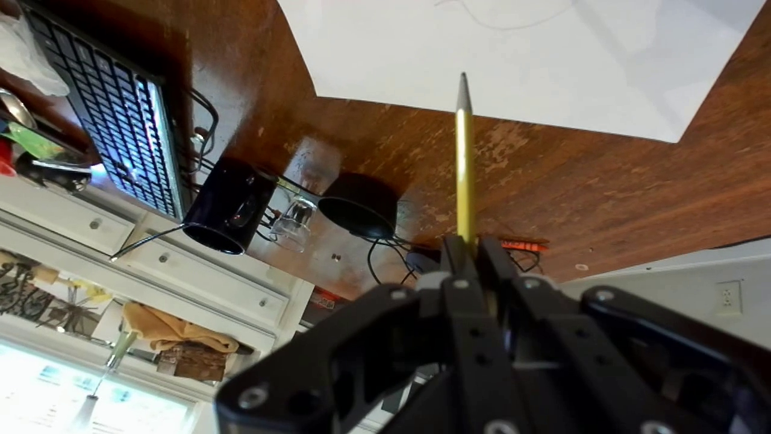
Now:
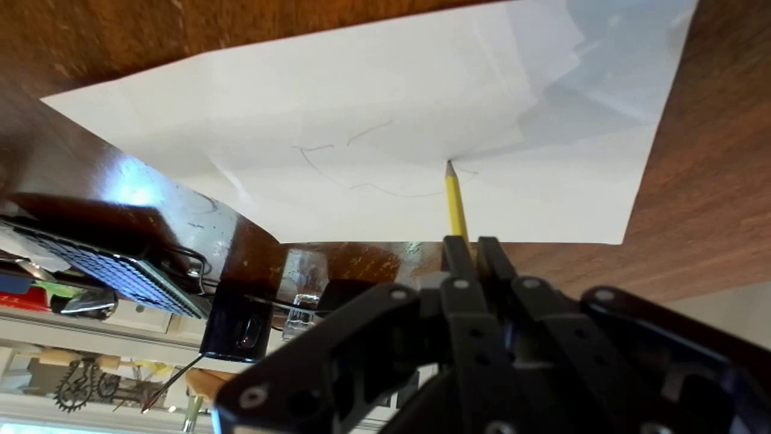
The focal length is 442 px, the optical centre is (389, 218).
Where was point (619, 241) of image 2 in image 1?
[677, 138]
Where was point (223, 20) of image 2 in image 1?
out of view
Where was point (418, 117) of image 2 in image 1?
out of view
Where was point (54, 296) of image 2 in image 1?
[24, 154]
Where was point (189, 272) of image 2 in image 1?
[191, 139]
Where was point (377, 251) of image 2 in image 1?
[416, 124]
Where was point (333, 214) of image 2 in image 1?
[396, 50]
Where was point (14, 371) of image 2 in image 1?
out of view
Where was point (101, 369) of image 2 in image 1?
[34, 281]
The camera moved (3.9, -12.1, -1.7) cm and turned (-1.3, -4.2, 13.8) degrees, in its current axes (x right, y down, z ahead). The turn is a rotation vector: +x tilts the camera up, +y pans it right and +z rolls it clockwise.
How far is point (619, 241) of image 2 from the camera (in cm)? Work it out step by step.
Same point in image 1: (677, 138)
Lens distortion: small
With the camera's turn undone = (677, 138) rotated by (1.3, 4.2, -13.8) degrees = (696, 49)
Disparity in y = 49 − 241 = -192 px
Pixels from centre = 49 − 218 = -169 px
Depth = (focal length × move down − pixels from centre × move ahead) / disparity = (442 × (-12.1) − (-169) × (-1.7)) / (-192) = (-5348.2 − 287.3) / (-192) = -5635.5 / (-192) = 29.4 cm
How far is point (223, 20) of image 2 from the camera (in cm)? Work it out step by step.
Same point in image 1: out of view, so can't triangulate
Estimated depth ≈ 16.3 cm
